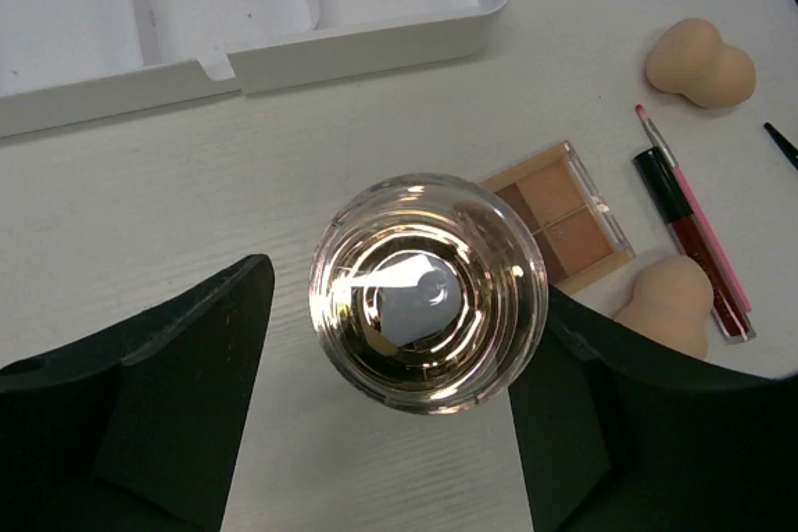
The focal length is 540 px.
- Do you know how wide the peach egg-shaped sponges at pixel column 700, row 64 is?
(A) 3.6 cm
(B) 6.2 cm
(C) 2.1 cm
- (A)
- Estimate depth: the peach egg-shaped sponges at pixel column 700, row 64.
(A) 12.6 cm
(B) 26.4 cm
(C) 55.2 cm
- (B)
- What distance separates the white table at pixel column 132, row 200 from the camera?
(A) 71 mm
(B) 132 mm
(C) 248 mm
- (C)
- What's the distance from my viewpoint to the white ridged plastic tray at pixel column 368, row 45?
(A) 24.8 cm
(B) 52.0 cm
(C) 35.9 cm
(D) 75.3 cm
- (A)
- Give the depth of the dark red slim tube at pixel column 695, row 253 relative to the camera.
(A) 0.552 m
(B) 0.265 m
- (B)
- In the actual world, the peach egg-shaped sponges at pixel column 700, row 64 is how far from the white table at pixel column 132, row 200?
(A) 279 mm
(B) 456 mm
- (A)
